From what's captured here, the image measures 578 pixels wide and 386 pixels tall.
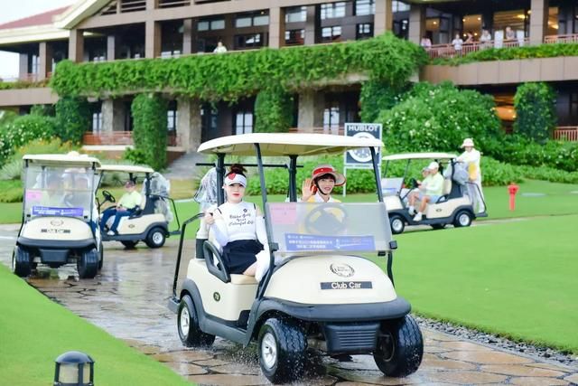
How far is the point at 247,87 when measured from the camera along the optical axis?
38.0 meters

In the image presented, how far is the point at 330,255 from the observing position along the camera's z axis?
683cm

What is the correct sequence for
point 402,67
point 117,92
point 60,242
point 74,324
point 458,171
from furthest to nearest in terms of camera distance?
point 117,92
point 402,67
point 458,171
point 60,242
point 74,324

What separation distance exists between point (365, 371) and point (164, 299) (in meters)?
3.84

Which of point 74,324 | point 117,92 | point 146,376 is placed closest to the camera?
point 146,376

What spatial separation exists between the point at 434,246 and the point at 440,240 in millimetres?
867

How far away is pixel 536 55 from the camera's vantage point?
1339 inches

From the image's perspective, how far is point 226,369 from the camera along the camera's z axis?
6.91 metres

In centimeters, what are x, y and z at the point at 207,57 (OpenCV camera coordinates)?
(-349, -578, 3900)

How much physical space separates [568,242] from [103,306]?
720cm

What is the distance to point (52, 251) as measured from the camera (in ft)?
39.3

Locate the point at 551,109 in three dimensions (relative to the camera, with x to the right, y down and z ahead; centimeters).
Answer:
(979, -310, 3409)

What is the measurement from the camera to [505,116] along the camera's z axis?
1489 inches

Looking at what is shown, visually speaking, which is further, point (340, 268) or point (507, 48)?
point (507, 48)

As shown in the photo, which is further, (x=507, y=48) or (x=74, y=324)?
(x=507, y=48)

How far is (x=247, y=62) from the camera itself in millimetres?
37906

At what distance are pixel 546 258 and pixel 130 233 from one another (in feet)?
25.7

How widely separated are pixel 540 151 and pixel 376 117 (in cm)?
632

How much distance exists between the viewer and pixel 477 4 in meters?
39.4

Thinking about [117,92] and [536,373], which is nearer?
[536,373]

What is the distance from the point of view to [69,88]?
143 ft

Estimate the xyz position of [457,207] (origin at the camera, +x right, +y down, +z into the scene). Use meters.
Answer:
(3.45, 0.30, 18.73)

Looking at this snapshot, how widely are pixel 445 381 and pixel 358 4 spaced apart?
36142 millimetres
